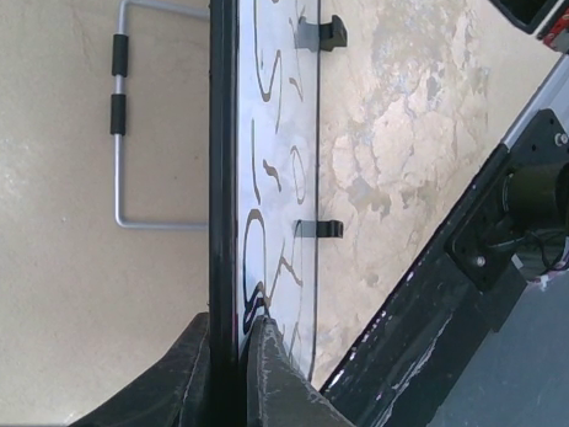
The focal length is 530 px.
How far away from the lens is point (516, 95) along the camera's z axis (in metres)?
0.55

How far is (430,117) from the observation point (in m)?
0.49

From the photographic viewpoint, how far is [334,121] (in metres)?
0.44

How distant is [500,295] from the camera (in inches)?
20.74

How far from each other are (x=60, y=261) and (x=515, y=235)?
414 mm

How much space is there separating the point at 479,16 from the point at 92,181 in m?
0.40

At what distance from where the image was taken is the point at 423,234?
0.49 m

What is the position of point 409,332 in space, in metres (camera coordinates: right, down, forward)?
(0.111, 0.107, 0.471)

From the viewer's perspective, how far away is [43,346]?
0.32 m

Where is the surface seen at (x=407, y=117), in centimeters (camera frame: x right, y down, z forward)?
(10.8, -8.4, 47.7)

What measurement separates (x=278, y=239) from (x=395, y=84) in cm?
32.8

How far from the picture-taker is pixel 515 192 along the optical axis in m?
0.50

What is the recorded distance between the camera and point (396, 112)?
47.1 centimetres

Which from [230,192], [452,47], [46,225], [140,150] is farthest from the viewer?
[452,47]

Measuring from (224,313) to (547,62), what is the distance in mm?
576

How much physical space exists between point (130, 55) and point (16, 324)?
0.19 meters

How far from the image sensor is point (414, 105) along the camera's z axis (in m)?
0.48

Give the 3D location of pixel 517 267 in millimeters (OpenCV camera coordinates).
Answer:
(234, 55, 538)

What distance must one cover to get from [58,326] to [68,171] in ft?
0.33

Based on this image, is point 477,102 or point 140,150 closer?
point 140,150

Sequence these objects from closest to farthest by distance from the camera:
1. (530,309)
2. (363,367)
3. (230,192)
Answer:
(230,192) < (363,367) < (530,309)

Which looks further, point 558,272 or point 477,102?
point 558,272

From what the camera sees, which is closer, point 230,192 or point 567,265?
point 230,192
